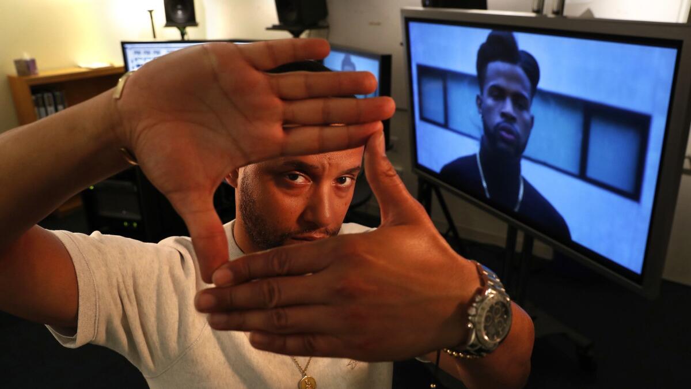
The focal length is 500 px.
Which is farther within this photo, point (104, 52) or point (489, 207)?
point (104, 52)

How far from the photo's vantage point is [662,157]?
1.34 meters

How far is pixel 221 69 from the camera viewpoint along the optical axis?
0.63 metres

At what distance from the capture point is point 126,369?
7.77 feet

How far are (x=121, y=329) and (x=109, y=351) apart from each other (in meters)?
1.82

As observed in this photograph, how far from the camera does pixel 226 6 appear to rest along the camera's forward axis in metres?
4.30

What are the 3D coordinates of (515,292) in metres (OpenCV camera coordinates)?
(0.82, 0.47, 2.42)

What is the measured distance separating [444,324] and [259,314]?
24 cm

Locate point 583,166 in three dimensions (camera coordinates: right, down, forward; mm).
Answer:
(774, -90, 1628)

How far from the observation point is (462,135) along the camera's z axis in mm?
2139

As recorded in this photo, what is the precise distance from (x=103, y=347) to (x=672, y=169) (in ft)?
8.27

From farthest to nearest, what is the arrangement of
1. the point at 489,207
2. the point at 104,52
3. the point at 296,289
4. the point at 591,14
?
the point at 104,52, the point at 591,14, the point at 489,207, the point at 296,289

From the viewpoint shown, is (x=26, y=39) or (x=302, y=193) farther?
(x=26, y=39)

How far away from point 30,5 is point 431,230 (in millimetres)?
4264

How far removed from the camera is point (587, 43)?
1.52 metres

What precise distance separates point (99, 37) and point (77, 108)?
422cm

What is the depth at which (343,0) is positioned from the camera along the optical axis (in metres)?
3.58

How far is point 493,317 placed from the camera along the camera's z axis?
2.30 ft

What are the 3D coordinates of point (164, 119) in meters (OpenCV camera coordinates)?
(-0.23, -0.09, 0.63)

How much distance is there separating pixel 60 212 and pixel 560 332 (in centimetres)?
362

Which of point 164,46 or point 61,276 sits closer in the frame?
point 61,276

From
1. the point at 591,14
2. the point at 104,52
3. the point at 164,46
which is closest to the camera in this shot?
the point at 591,14

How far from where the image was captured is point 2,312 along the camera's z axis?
2857 mm
